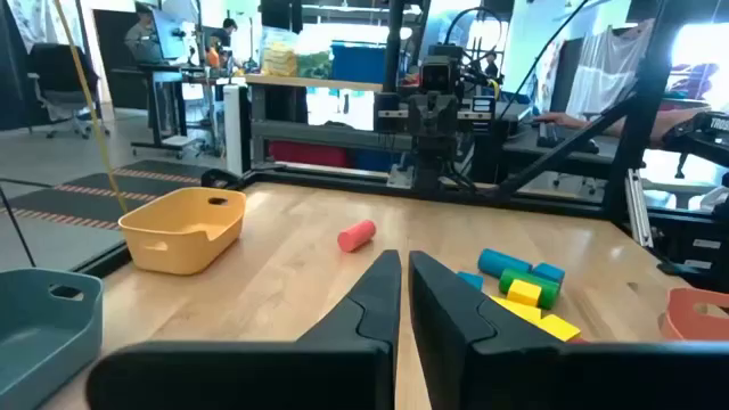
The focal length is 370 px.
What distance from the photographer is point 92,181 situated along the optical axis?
3.174 meters

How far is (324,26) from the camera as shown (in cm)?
343.6

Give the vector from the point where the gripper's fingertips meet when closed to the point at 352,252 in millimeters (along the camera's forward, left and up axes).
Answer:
(404, 31, -41)

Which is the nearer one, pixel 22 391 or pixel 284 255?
pixel 22 391

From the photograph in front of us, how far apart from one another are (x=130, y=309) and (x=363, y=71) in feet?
6.958

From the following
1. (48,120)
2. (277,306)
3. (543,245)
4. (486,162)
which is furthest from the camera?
(48,120)

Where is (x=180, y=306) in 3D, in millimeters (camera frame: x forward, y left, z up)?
(372, 189, -99)

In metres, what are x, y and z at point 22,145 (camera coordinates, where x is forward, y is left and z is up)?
(4.102, 3.877, 0.715)

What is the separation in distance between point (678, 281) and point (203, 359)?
0.647 meters

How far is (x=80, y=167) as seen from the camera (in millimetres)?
3505

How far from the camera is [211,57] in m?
3.992

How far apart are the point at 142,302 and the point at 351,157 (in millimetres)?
2068

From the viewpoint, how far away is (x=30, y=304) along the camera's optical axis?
31.0cm

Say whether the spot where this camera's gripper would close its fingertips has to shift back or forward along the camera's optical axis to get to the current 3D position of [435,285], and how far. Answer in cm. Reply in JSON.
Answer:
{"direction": "back", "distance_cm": 2.8}

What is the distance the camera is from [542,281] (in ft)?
1.364

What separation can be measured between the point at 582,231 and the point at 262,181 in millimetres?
626

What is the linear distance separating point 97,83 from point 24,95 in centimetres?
93.2

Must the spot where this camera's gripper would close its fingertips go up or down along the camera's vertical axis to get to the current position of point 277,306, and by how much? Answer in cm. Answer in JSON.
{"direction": "down", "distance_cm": 8.3}

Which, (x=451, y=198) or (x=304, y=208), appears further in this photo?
(x=451, y=198)

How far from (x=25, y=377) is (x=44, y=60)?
233.89 inches

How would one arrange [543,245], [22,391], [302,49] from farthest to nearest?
[302,49], [543,245], [22,391]

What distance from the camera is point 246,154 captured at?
2.668 metres

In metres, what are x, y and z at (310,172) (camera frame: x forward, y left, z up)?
(0.826, 0.127, 0.081)

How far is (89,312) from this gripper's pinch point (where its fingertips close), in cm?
32.1

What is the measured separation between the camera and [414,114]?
0.556 metres

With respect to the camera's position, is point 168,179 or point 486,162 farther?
point 168,179

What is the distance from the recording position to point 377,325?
0.064m
